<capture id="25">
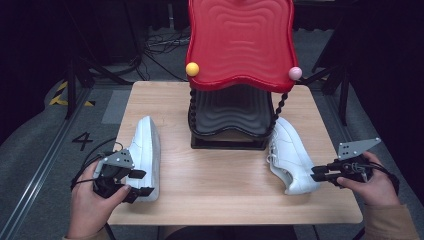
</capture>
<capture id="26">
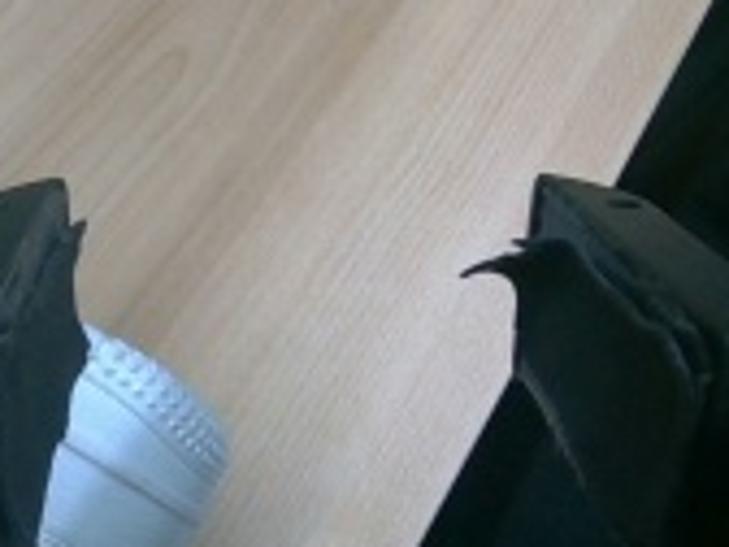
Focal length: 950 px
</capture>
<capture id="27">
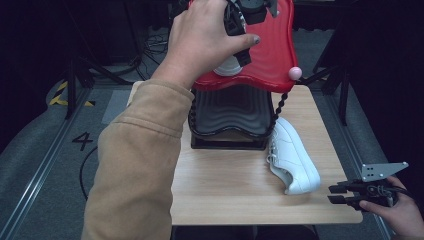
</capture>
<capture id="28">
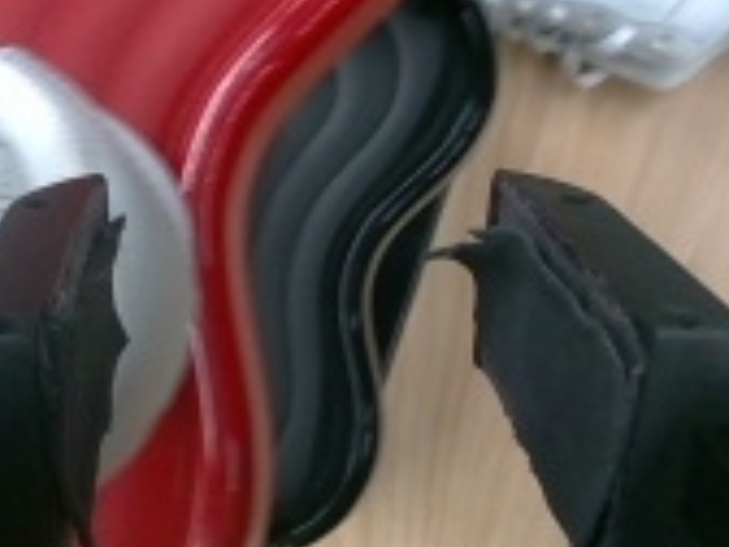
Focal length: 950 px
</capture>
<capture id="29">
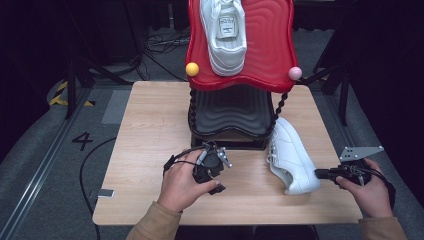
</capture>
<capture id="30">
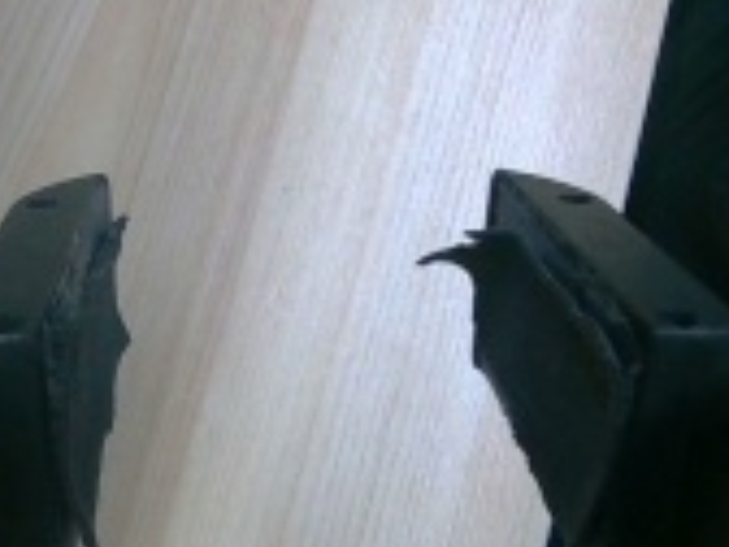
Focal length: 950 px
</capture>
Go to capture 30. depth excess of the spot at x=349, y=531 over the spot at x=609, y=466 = 12.3 centimeters
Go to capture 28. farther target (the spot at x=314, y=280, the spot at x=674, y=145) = The spot at x=674, y=145
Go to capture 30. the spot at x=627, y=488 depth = 8.6 centimeters
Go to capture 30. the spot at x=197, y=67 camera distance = 21.1 centimeters
